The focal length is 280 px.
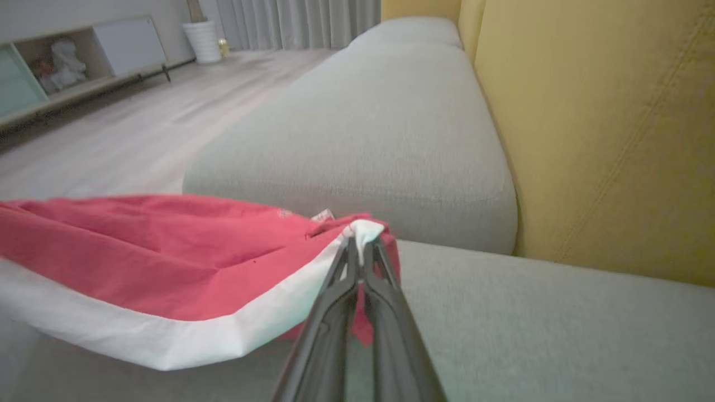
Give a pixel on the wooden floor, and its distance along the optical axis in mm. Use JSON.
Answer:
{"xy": [123, 134], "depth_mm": 1463}

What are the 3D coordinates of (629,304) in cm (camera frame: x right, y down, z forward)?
(20.8, 6.2, 20.3)

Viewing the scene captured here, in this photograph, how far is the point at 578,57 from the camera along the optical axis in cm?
30.6

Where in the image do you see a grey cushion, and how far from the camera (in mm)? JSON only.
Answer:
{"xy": [380, 134], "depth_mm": 453}

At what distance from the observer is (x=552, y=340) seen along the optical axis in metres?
0.177

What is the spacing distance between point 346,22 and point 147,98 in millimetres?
2179

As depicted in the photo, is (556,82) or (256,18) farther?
(256,18)

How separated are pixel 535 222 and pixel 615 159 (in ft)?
0.435

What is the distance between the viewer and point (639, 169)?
24.5 cm

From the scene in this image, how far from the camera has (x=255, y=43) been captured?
332.5 centimetres

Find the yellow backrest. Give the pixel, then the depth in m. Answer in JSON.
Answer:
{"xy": [604, 139], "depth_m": 0.265}

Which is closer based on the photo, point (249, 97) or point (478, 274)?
point (478, 274)

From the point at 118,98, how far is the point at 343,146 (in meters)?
2.541

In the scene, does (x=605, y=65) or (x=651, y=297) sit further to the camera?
(x=605, y=65)

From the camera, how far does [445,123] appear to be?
0.495 m

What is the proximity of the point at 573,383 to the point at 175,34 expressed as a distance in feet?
12.048

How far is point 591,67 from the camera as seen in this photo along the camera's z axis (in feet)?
0.921

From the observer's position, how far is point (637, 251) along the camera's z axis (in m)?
0.289

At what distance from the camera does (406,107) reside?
1.768 feet

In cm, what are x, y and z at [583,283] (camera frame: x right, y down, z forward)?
(18.6, 5.0, 22.3)
